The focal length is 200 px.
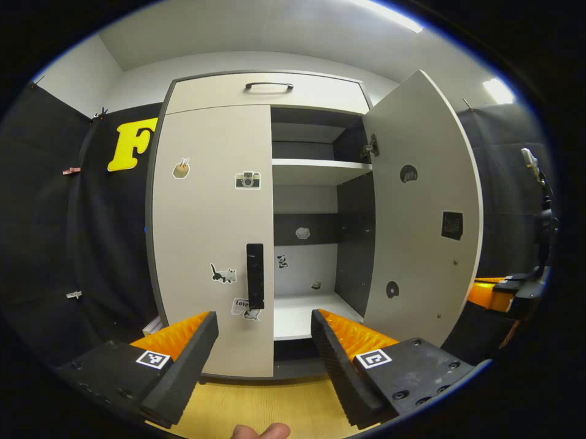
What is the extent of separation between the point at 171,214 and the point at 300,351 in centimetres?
62.7

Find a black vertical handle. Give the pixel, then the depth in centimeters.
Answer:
(255,275), 33.8 centimeters

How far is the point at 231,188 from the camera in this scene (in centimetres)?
36.5

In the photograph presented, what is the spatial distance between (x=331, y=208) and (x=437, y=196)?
492 mm

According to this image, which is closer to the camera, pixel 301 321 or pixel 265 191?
pixel 265 191

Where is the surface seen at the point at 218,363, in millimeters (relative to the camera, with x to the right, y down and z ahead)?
(-183, 443, 368)

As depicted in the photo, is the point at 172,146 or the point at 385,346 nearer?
the point at 385,346

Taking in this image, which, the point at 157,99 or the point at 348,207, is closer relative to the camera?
the point at 348,207

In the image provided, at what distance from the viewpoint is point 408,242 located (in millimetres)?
309

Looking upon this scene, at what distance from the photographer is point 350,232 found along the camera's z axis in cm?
60.6

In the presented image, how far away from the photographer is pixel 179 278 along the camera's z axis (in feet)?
1.14

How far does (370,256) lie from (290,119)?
0.45 metres

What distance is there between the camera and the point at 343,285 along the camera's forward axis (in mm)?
638

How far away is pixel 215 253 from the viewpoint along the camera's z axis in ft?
1.18

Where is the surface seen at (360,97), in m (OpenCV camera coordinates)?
(0.200, -0.382, 0.424)

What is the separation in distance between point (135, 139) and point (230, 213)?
795 mm

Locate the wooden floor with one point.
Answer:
(265, 408)

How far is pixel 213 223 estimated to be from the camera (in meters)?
0.36

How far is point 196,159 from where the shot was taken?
35.2cm
